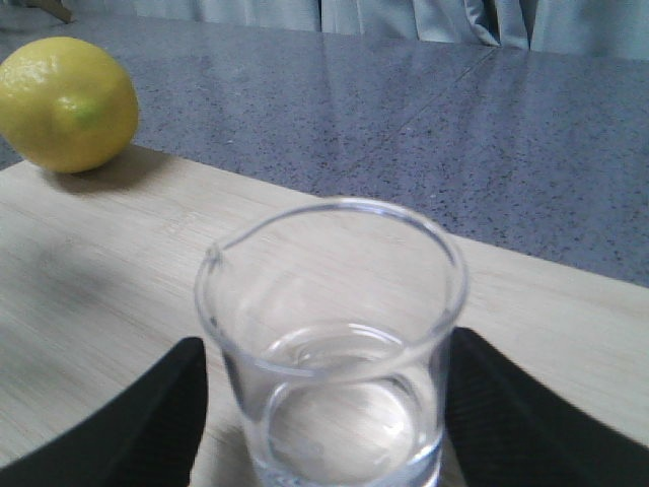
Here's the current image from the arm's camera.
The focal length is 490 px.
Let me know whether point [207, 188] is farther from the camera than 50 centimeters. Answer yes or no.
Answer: no
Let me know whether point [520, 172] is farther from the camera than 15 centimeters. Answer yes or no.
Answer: yes
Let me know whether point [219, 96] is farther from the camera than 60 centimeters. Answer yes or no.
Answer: no
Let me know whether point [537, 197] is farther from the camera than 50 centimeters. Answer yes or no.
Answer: no
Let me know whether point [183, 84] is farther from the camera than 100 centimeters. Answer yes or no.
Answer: no
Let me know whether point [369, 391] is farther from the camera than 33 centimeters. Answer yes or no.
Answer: no
